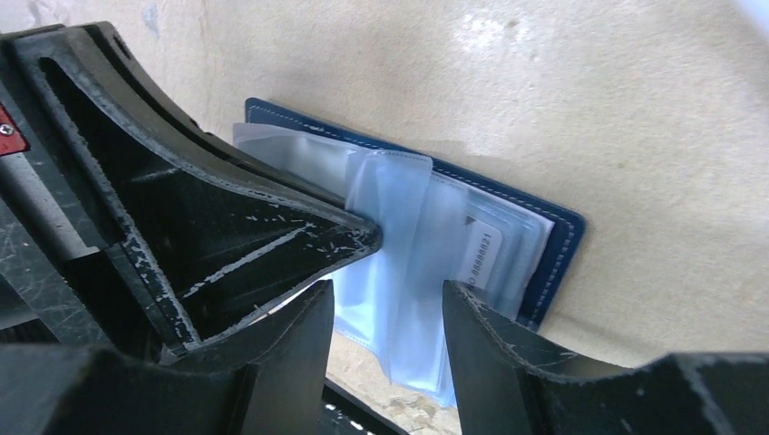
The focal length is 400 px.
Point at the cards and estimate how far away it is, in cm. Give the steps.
Location: (479, 252)
Edges: (465, 250), (495, 259)
Size in the image = √((495 - 465)² + (259 - 250)²) = 31 px
Real size ≈ 1.1 cm
Depth = focal length · real size / size in the image = 400 · 1.1 / 31 = 14.2 cm
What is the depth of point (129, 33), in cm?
23.8
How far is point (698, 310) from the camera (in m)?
0.12
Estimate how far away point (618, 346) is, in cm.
13.9
